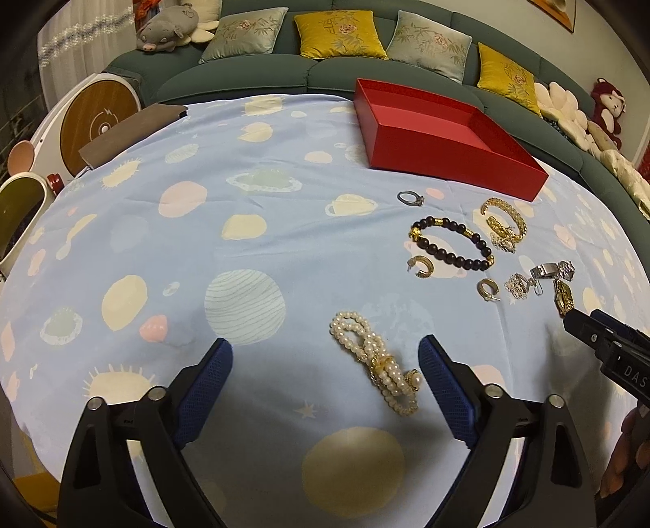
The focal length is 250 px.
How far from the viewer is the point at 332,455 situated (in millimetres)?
99

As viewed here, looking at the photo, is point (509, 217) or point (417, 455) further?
point (509, 217)

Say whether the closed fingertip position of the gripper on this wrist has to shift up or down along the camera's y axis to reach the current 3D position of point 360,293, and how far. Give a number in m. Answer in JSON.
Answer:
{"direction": "up", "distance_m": 0.022}

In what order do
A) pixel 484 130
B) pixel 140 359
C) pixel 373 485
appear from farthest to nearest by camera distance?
pixel 484 130 > pixel 140 359 > pixel 373 485

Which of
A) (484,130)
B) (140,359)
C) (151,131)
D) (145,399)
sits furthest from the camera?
(484,130)

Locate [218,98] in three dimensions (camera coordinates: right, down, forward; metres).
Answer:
(-0.427, -0.690, 0.756)

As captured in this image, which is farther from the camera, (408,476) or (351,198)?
(351,198)

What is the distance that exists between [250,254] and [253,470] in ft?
0.434

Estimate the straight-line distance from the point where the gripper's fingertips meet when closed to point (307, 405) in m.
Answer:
0.037

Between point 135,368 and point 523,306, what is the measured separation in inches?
10.91

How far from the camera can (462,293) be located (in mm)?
159

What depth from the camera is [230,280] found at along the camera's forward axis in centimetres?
14.6

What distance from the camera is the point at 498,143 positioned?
0.986 ft

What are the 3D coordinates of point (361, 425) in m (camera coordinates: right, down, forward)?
(0.018, 0.077, 0.109)

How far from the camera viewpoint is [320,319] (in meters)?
0.143

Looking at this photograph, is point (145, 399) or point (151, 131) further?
point (151, 131)

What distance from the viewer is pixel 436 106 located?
1.168 ft

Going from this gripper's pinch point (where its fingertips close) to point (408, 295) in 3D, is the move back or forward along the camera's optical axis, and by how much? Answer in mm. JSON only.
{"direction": "forward", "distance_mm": 25}

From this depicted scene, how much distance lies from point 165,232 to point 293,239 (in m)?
0.109

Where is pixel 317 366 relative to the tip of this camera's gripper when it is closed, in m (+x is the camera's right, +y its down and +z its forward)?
(-0.005, 0.015, -0.004)

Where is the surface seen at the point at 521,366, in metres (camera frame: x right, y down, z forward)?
(0.135, 0.065, 0.127)

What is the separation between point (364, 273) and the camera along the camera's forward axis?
6.42 inches

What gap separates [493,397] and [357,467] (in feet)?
0.246

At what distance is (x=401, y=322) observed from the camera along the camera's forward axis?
0.474ft

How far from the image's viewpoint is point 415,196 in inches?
8.51

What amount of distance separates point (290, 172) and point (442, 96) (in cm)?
34.9

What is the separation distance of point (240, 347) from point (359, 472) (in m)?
0.092
